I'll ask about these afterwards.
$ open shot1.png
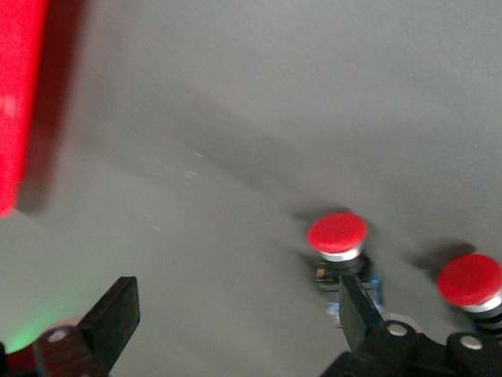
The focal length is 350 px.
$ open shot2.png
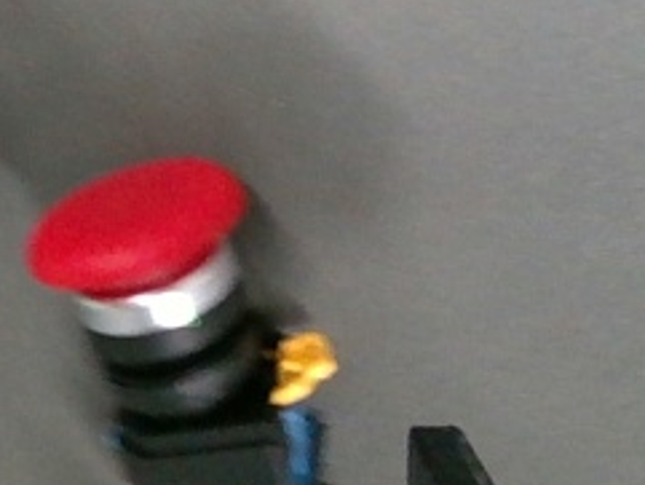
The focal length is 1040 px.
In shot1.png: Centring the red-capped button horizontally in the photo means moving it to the left.
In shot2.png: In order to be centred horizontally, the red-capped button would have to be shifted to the right.
